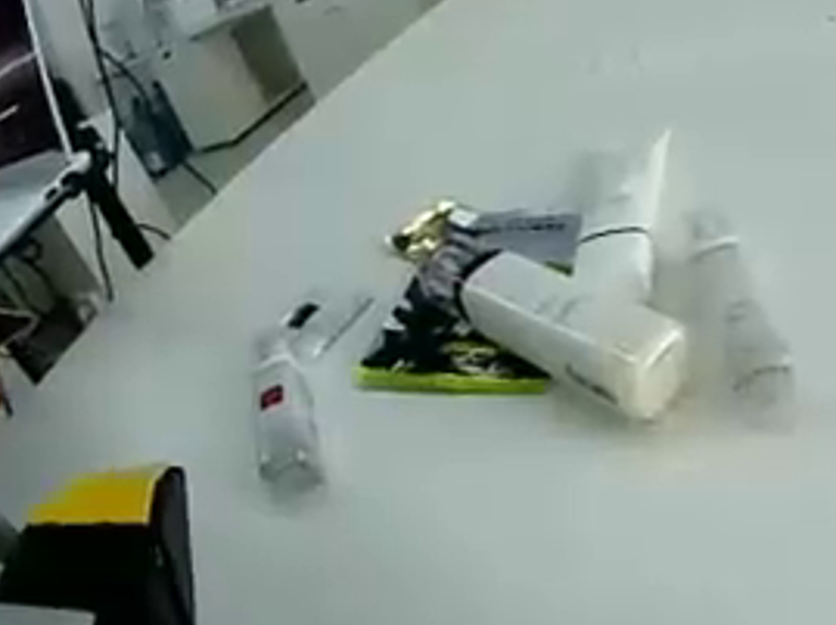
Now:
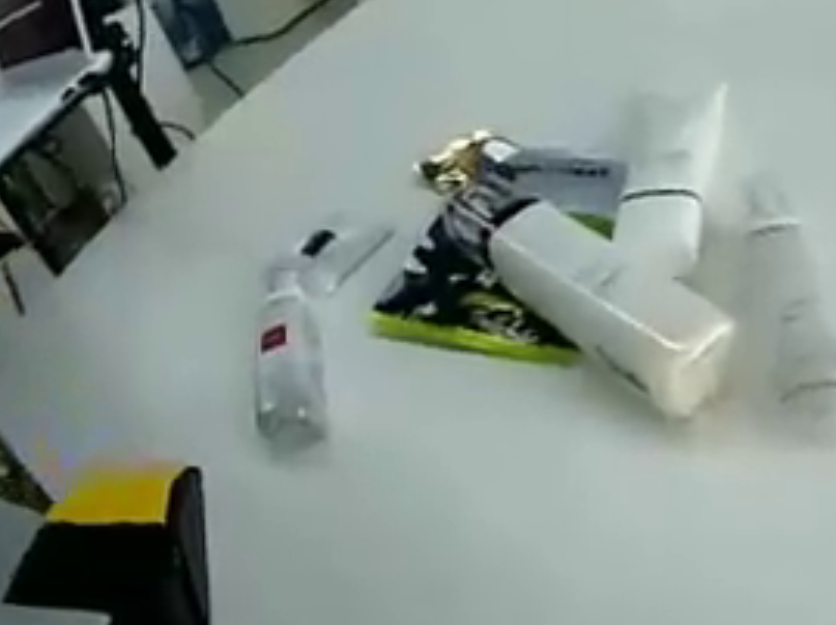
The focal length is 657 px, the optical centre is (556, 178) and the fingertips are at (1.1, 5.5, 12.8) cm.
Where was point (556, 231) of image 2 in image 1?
[520, 274]
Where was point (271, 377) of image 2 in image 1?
[271, 430]
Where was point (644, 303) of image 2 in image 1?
[603, 324]
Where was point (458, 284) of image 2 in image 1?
[437, 336]
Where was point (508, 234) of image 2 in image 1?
[476, 284]
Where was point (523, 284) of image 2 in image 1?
[494, 325]
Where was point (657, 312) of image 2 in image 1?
[615, 329]
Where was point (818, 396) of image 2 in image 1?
[767, 382]
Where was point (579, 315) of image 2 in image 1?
[545, 342]
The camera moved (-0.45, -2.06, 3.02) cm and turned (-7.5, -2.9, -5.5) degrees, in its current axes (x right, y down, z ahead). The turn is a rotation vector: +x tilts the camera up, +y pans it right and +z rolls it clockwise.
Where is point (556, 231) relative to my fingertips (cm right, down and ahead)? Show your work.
Match in image 1: (520, 274)
Lens distortion: small
Corrected for the turn = (520, 274) rotated by (7.5, 2.9, 5.5) degrees = (549, 185)
Parallax in y = 185 − 231 = -46 px
Pixels from centre = 185 − 178 = 7 px
Depth = (focal length × move down − pixels from centre × move ahead) ÷ parallax = (657 × (-2.06) − 7 × 3.02) ÷ (-46) = (-1353.42 − 21.14) ÷ (-46) = -1374.56 ÷ (-46) = 29.9 cm
Right of the camera = (x − centre x) × depth ÷ focal length = (556 − 556) × 29.9 ÷ 657 = 0.0 cm
Down from the camera = (y − centre y) × depth ÷ focal length = (231 − 178) × 29.9 ÷ 657 = 2.4 cm
Offset = (right, down, depth) − fingertips = (0.0, 2.4, 29.9) − (1.1, 5.5, 12.8) = (-1.1, -3.1, 17.1) cm
Between the fingers? no
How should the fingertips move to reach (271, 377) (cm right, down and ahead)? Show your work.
Match in image 1: (271, 430)
Lens distortion: too large to triangulate
Estimated depth ≈ 27.4 cm
Right of the camera ≈ -13.2 cm
Down from the camera ≈ 9.2 cm
Offset = (right, down, depth) − fingertips = (-13.2, 9.2, 27.4) − (1.1, 5.5, 12.8) = (-14.3, 3.7, 14.6) cm
Between the fingers? no
